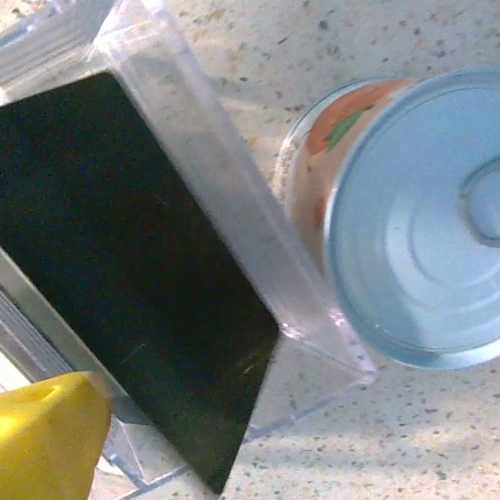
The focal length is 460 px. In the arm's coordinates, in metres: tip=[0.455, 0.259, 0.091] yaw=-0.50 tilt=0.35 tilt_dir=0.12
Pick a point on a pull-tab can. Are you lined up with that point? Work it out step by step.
Pull-tab can: at (402, 175)
Where the gripper would land: (246, 270)
Error right in the image ≈ 0.028 m
Error up in the image ≈ 0.041 m
Image right, in the arm's axes = (cos(yaw), sin(yaw)) = (cos(-0.50), sin(-0.50)) = (0.878, -0.479)
Image up, in the arm's axes = (-sin(yaw), cos(yaw)) = (0.479, 0.878)
Move = error right · image right + error up · image up = 0.028 · (0.878, -0.479) + 0.041 · (0.479, 0.878) = (0.044, 0.023) m
New position = tip + move = (0.455, 0.259) + (0.044, 0.023) = (0.499, 0.282) m
Distance to move = √(0.044² + 0.023²) = 0.050 m
Lined up (within 0.02 m)? 0.050 ≥ 0.02, so no
